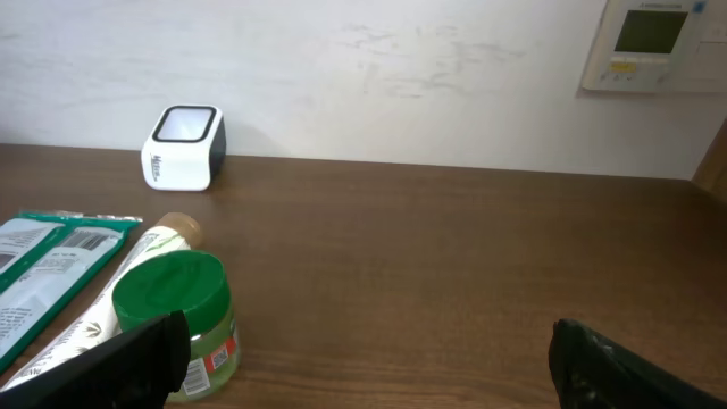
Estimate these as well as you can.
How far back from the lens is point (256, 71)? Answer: 0.562 metres
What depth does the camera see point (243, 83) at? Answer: 0.572 metres
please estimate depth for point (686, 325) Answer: 0.334 metres
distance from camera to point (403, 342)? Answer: 0.304 metres
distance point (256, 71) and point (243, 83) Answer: 0.029 metres
